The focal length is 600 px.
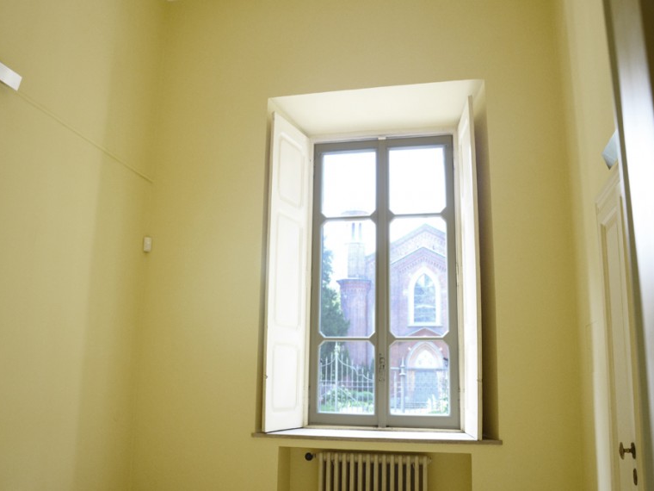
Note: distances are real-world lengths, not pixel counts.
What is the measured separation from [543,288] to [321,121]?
231cm

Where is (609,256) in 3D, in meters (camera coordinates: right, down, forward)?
(1.46, 0.06, 3.06)

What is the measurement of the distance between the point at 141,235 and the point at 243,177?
0.90 m

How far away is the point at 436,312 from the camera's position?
4.88m

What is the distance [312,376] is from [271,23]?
115 inches

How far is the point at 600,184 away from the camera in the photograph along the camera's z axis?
10.4 ft

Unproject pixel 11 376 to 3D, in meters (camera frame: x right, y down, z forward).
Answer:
(-1.70, 0.71, 3.22)

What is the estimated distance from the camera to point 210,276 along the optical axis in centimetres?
452

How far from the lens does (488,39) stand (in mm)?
4415

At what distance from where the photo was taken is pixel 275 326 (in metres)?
4.51

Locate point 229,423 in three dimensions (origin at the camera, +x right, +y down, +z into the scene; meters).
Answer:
(-0.69, 1.26, 4.23)

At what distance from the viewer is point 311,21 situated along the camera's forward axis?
4.75 m

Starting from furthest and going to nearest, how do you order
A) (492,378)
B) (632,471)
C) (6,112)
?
(492,378), (6,112), (632,471)

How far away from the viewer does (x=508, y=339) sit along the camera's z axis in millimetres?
3937

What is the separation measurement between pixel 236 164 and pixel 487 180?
1924 millimetres

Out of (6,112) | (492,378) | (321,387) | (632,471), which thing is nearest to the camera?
(632,471)

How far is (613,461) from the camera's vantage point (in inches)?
116

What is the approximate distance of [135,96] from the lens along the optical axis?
14.9 feet

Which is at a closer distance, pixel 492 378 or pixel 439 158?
pixel 492 378

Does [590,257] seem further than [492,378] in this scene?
No

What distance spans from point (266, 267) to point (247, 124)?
115 cm

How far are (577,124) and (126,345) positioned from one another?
3.43 m
